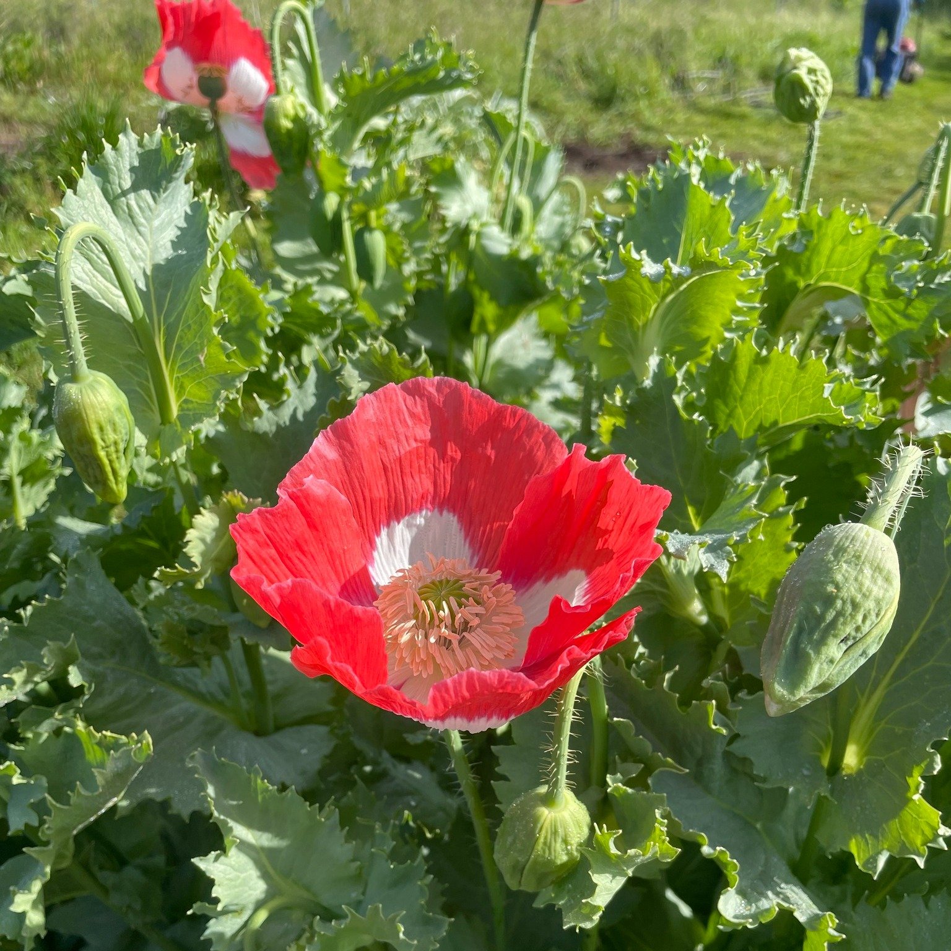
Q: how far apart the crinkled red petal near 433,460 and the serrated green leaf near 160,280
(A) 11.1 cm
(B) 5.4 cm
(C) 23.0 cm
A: (A)
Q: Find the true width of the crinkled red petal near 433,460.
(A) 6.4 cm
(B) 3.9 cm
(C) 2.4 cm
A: (A)
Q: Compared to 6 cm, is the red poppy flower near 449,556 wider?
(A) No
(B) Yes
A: (B)
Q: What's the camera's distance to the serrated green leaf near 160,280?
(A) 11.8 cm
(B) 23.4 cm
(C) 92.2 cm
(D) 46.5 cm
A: (D)
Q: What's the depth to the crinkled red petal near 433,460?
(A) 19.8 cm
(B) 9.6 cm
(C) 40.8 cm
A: (C)
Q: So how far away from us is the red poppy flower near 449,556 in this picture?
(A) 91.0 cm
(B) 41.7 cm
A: (B)
